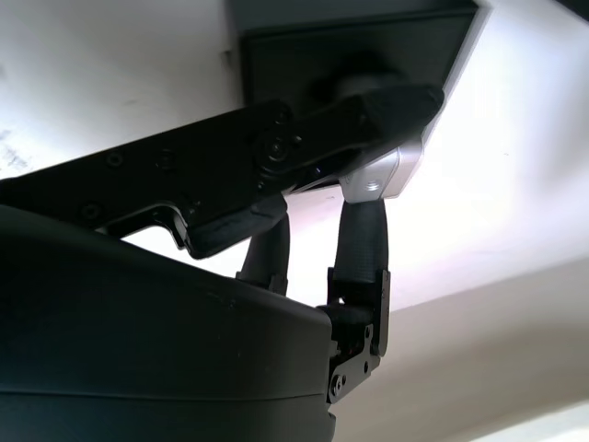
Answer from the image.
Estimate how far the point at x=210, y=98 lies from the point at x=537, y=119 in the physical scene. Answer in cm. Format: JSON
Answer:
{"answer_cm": 24.6}
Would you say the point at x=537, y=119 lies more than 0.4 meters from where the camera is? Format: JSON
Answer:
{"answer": false}
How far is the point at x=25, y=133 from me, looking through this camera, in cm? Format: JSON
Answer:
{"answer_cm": 16.8}
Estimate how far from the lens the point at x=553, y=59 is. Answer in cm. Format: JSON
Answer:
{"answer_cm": 22.2}
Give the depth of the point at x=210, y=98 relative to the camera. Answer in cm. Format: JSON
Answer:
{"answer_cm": 17.9}
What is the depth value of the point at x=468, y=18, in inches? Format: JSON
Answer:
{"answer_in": 5.0}
